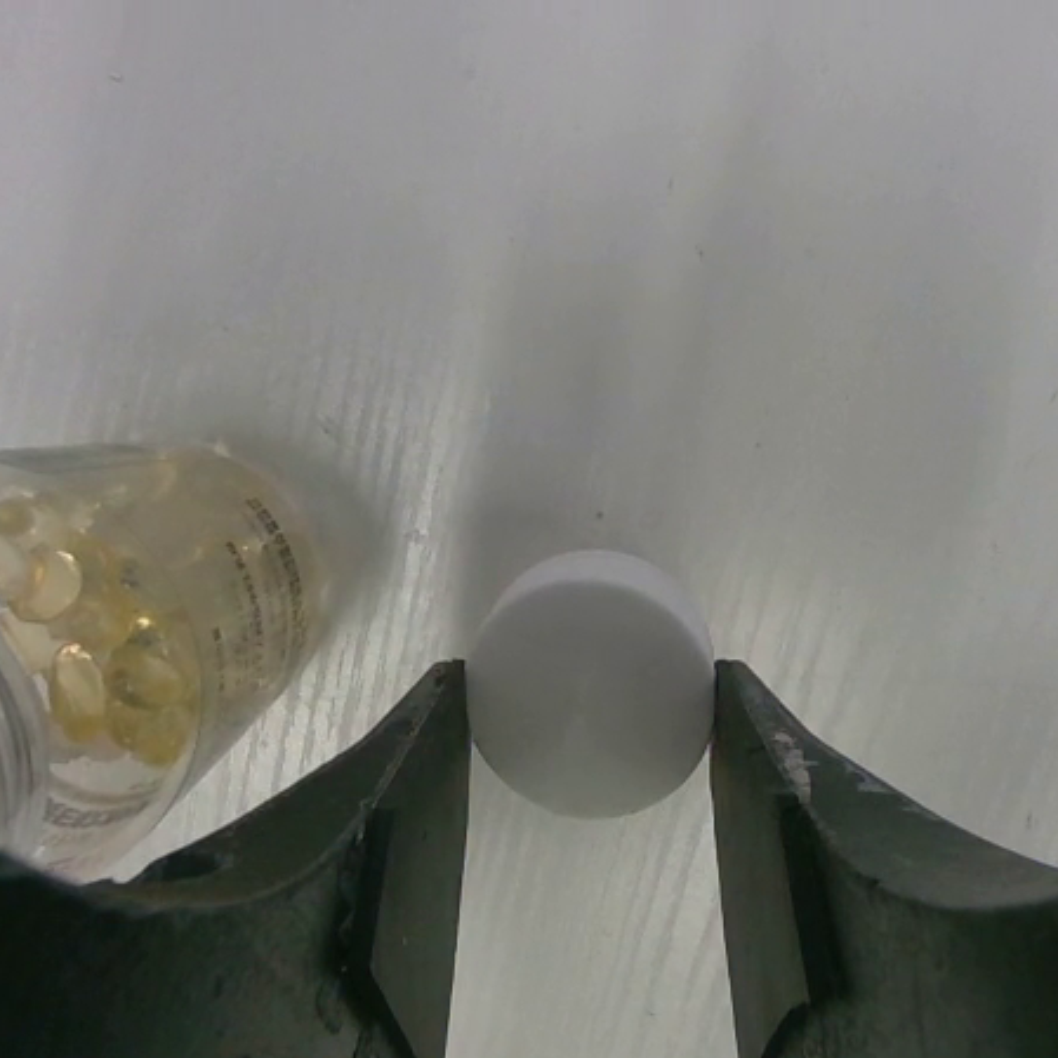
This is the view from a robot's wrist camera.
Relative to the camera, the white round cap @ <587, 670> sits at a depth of 13.5 cm.
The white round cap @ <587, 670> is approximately 3.6 cm in width.
